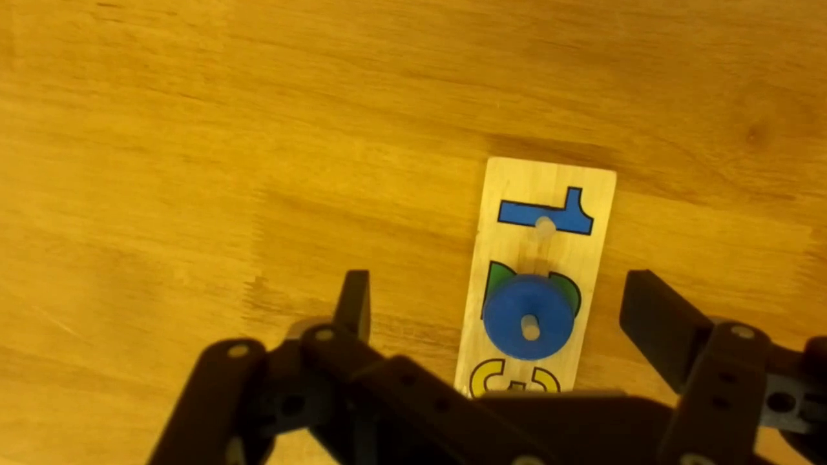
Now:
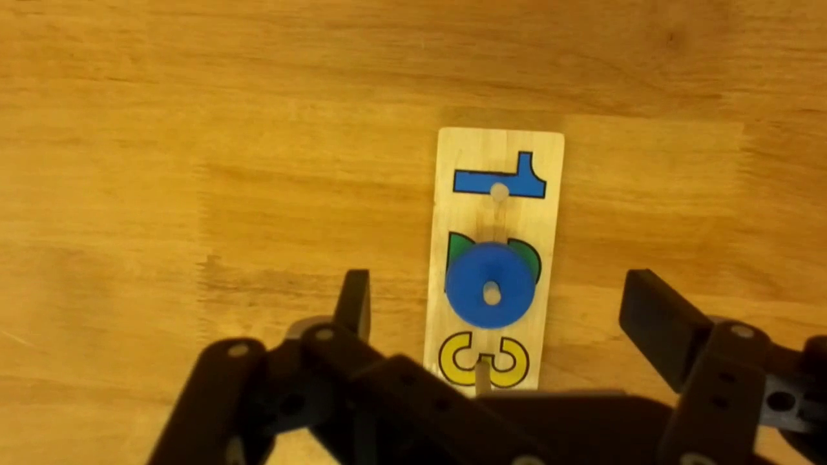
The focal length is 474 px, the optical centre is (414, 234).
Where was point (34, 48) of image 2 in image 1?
[110, 55]
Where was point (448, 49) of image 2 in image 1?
[523, 112]
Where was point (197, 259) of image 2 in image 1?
[245, 278]
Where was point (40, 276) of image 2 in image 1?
[91, 272]
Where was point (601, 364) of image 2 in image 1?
hidden
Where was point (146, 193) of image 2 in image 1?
[204, 209]
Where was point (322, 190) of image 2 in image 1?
[376, 230]
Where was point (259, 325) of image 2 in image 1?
hidden
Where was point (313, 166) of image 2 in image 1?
[370, 206]
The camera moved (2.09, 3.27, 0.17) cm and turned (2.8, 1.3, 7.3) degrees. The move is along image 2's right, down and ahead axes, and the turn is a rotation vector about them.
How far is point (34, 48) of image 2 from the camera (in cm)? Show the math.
In image 1: (110, 55)
Lens distortion: small
Corrected for the turn = (110, 55) rotated by (-2.8, -1.3, -7.3) degrees = (80, 119)
Parallax in y = 119 - 48 = 71 px
Pixels from centre = 119 - 234 = -115 px
Depth = (focal length * move down - pixels from centre * move ahead) / parallax = (474 * 3.27 - (-115) * 0.17) / 71 = (1549.98 - (-19.55)) / 71 = 1569.53 / 71 = 22.1 cm
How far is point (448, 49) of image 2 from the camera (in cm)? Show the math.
In image 1: (523, 112)
Lens distortion: small
Corrected for the turn = (523, 112) rotated by (-2.8, -1.3, -7.3) degrees = (496, 125)
Parallax in y = 125 - 49 = 76 px
Pixels from centre = 125 - 234 = -109 px
Depth = (focal length * move down - pixels from centre * move ahead) / parallax = (474 * 3.27 - (-109) * 0.17) / 76 = (1549.98 - (-18.53)) / 76 = 1568.51 / 76 = 20.6 cm
